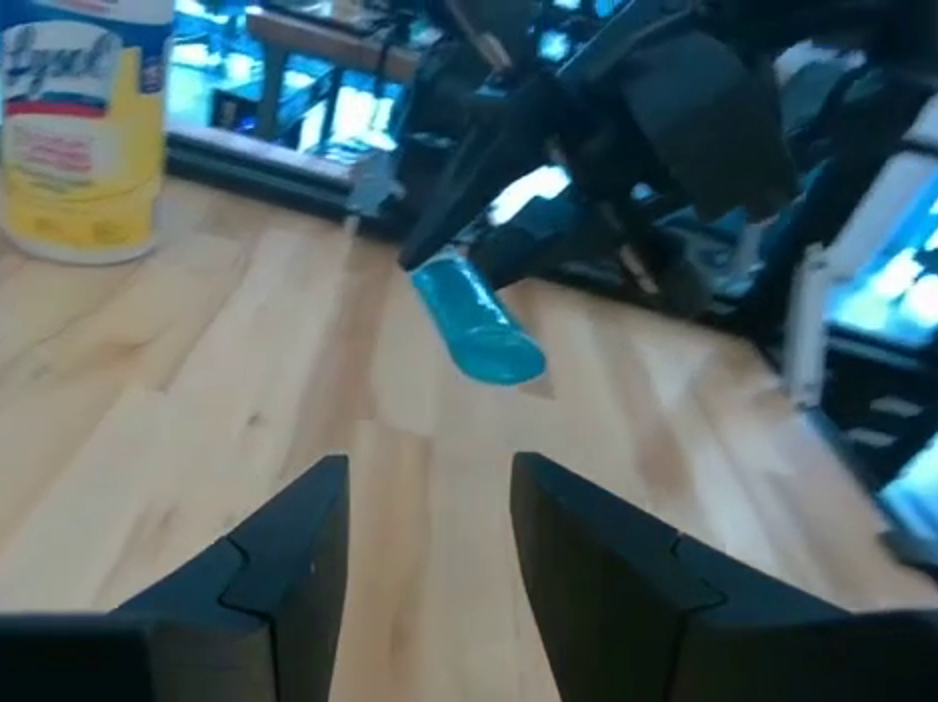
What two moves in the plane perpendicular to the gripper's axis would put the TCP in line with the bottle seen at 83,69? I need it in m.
0.187m to the left, then 0.091m up
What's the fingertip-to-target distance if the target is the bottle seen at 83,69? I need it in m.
about 0.384m
